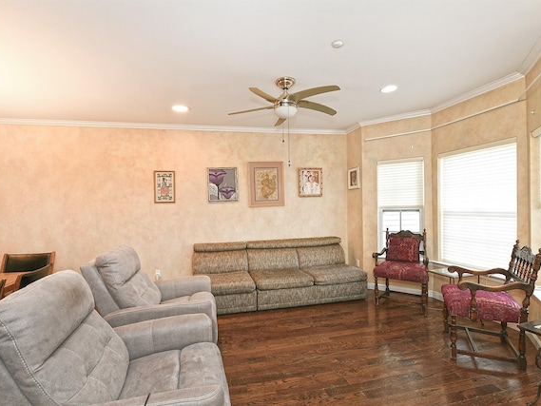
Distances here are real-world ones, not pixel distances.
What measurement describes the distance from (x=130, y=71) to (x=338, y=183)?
3549 mm

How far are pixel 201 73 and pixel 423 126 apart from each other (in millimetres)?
3172

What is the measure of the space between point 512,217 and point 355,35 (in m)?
2.64

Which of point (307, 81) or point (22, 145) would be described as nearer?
point (307, 81)

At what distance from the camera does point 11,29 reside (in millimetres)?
2062

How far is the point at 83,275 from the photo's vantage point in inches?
87.7

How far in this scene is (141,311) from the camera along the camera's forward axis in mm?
2262

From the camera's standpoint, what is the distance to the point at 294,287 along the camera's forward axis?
3.89 m

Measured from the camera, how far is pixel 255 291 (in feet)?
12.5

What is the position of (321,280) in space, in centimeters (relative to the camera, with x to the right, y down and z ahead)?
(72, 108, 393)

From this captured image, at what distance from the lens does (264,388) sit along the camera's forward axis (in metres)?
2.19

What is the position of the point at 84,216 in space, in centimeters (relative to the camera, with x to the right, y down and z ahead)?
(-272, 20, 422)

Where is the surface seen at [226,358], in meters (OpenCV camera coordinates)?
(-0.40, 1.45, 2.64)

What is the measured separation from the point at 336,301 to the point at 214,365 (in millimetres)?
2726

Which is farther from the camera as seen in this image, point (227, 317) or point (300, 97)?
point (227, 317)

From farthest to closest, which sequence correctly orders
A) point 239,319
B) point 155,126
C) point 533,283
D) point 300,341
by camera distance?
point 155,126 > point 239,319 > point 300,341 > point 533,283

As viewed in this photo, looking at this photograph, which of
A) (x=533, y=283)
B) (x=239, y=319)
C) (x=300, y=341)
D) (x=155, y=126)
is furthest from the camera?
(x=155, y=126)

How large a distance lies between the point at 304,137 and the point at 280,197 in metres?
1.12

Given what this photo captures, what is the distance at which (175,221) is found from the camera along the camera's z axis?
447cm

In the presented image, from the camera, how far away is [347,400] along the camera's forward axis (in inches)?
79.7

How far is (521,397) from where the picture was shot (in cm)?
199

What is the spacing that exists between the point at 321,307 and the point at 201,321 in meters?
2.32

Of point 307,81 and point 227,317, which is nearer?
point 307,81
